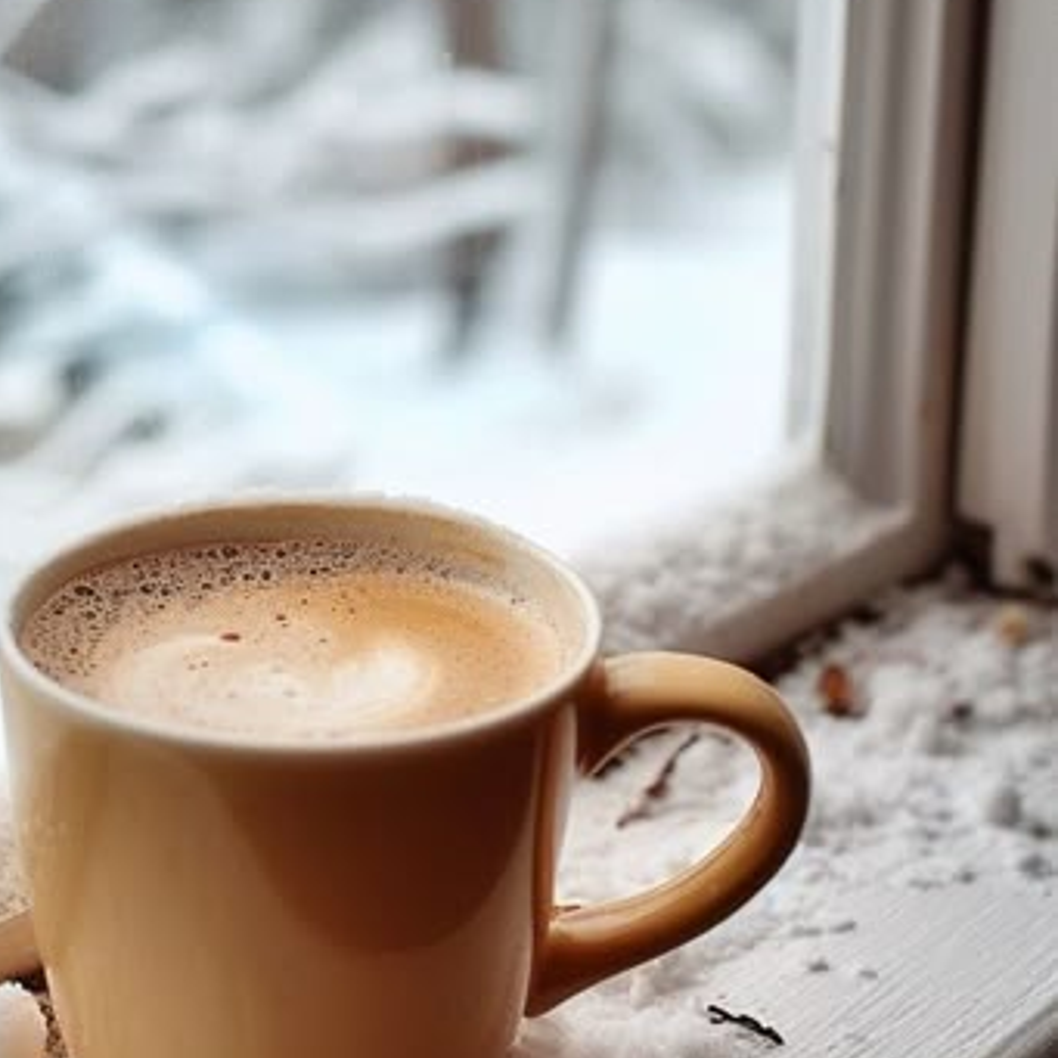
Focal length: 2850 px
Operator: which is larger the mug handle @ <715, 873> or the mug rim @ <237, 529>
Robot: mug rim
Operator: Quick check: how far is the mug rim @ <237, 529> from the cream-colored mug @ <345, 867> in mm? A rough figure will do.
Robot: 80
Operator: Tell me the width of the mug handle @ <715, 873> in the real world. In mm, please. A rough figure will do.
Robot: 33
